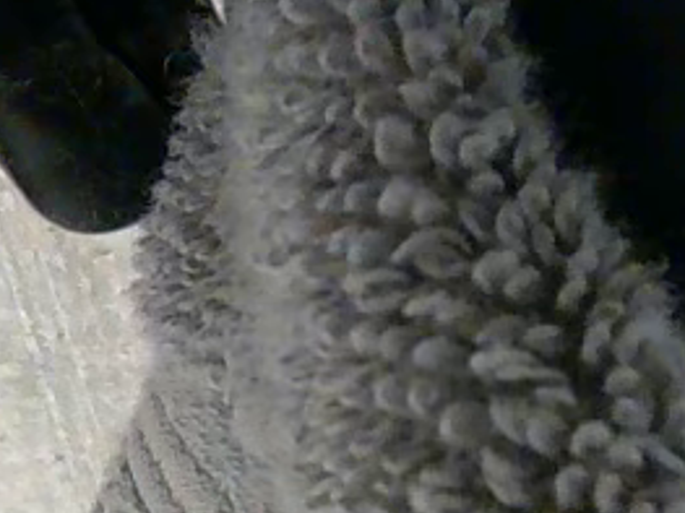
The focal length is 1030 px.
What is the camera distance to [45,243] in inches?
24.84

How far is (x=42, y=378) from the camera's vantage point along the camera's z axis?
0.61m

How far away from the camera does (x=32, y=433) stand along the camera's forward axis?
60.5 cm

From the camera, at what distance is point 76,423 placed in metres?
0.62
